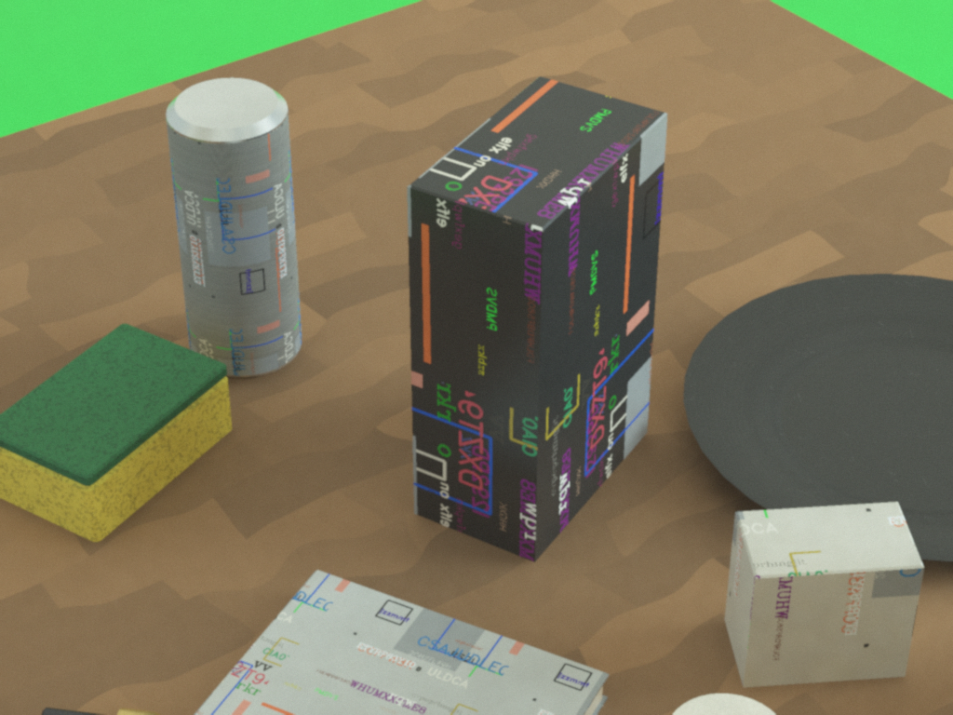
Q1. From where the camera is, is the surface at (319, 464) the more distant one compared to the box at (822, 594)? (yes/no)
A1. Yes

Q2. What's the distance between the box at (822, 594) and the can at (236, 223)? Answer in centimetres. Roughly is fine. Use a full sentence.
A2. The direct distance between the box at (822, 594) and the can at (236, 223) works out to 31 centimeters.

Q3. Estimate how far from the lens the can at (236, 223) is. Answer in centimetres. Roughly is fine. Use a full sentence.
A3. Seen from the camera, the can at (236, 223) lies at a depth of 90 centimeters.

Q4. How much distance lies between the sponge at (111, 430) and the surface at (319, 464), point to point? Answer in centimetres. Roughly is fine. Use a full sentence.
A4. The estimated distance from the surface at (319, 464) to the sponge at (111, 430) is 10 centimeters.

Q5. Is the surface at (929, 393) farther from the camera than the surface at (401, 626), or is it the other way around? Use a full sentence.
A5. Of the surface at (929, 393) and the surface at (401, 626), the camera is farther from the surface at (929, 393).

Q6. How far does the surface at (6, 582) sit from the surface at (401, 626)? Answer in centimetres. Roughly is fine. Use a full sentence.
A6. The vector from the surface at (401, 626) to the surface at (6, 582) has a length of 17 centimeters.

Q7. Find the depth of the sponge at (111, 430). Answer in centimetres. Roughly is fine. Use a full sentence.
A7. The range from the camera to the sponge at (111, 430) is 87 centimeters.

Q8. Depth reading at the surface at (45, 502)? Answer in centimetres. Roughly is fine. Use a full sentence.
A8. From the lens, the surface at (45, 502) is about 87 centimeters away.

